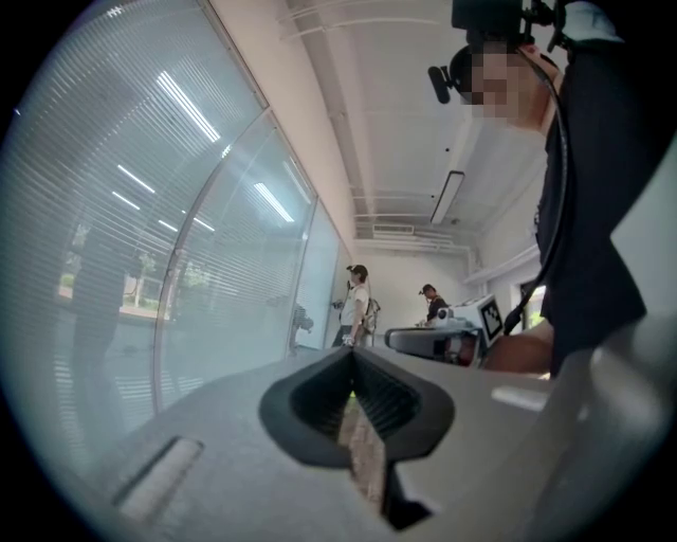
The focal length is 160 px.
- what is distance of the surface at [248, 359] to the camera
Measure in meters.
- around 0.9 m
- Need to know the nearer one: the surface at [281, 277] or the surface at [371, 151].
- the surface at [281, 277]
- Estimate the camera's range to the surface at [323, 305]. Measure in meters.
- around 2.2 m
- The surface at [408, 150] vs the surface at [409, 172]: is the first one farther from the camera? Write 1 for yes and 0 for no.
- 0
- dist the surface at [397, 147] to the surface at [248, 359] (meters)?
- around 3.2 m
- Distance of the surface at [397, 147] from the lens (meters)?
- around 2.2 m
